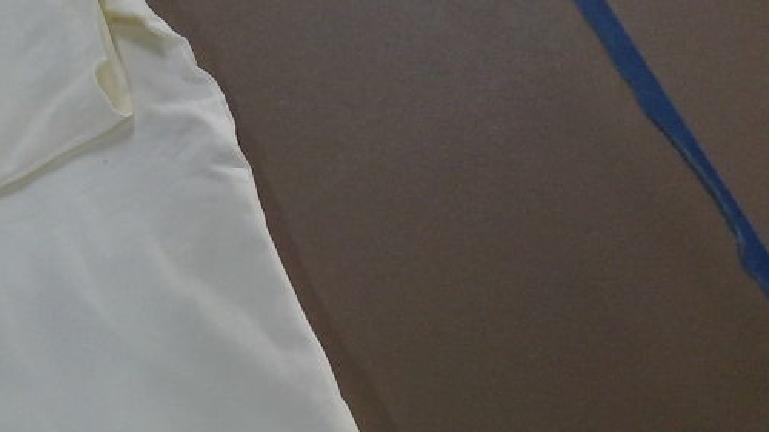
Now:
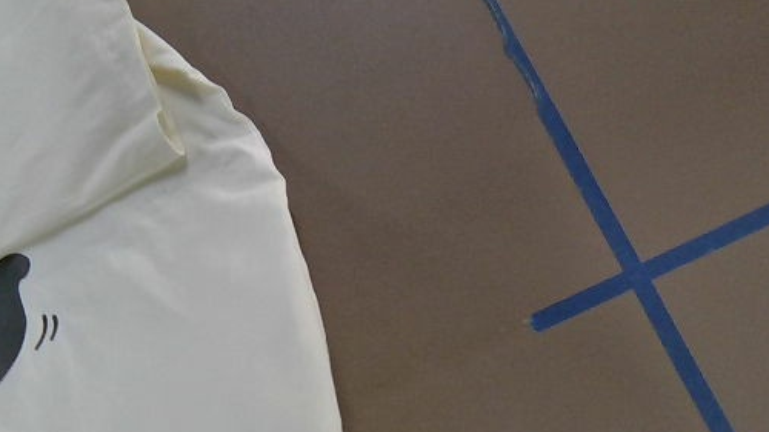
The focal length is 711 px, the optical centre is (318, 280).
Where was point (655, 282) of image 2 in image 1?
out of view
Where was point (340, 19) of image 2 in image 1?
[471, 208]
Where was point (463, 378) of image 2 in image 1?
out of view
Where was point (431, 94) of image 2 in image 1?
[617, 331]
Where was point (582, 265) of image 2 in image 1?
out of view
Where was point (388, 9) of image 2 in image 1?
[545, 195]
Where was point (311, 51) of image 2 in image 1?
[427, 255]
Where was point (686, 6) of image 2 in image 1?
out of view
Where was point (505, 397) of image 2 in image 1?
out of view
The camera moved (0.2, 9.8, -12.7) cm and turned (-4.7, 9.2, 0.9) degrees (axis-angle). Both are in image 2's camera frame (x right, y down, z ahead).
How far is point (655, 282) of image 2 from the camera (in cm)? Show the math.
Match in image 1: out of view, so can't triangulate
Depth by eye ≈ 35.9 cm
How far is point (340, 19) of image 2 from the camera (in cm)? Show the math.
Match in image 1: (471, 208)
Lens distortion: small
Corrected for the turn = (471, 208) rotated by (4.7, -9.2, -0.9) degrees = (354, 149)
Parallax in y = 149 - 19 = 130 px
Pixels from centre = 149 - 280 = -131 px
Depth = (focal length × move down - pixels from centre × move ahead) / parallax = (711 × 9.8 - (-131) × (-12.7)) / 130 = (6967.8 - 1663.7) / 130 = 5304.1 / 130 = 40.8 cm
